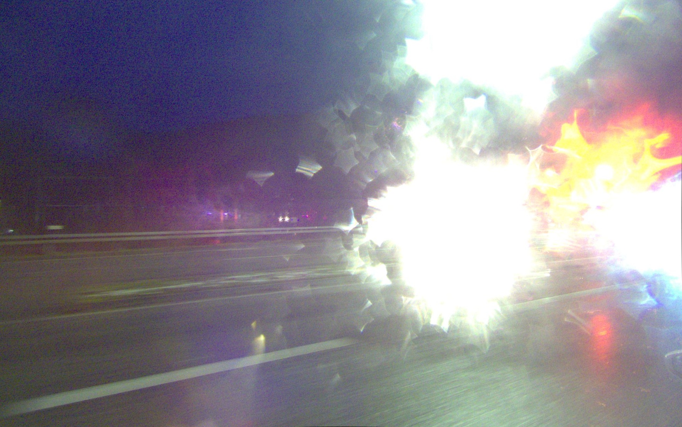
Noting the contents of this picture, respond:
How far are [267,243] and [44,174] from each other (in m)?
57.7

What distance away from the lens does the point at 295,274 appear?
757 cm

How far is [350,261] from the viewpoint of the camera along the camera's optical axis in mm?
9350

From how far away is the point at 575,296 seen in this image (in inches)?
255

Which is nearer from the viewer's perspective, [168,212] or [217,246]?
[217,246]

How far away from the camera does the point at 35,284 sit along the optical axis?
7.18 m

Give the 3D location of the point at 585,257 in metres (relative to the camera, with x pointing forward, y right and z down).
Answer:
(11.83, 8.20, 1.34)

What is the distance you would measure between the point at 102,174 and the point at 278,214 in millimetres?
49874

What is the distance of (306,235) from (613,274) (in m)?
15.3

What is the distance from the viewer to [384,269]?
8517 mm

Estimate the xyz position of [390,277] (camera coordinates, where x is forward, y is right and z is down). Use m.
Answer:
(8.05, 1.08, 1.35)

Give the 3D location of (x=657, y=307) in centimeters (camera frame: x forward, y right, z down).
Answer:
(577, 518, 145)

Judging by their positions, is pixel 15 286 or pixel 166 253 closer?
pixel 15 286

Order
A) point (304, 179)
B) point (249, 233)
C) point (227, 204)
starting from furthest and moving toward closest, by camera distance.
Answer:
point (304, 179)
point (227, 204)
point (249, 233)

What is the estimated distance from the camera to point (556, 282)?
7632 millimetres

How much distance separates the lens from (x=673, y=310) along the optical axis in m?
5.70

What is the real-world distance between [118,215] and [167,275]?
14230 millimetres

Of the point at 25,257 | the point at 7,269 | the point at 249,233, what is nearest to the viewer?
the point at 7,269

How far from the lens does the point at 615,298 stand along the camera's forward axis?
21.4ft

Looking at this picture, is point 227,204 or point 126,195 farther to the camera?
point 126,195

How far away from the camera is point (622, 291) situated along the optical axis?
6895 millimetres

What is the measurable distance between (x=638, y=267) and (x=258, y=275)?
33.9ft

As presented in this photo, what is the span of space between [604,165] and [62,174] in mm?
68747
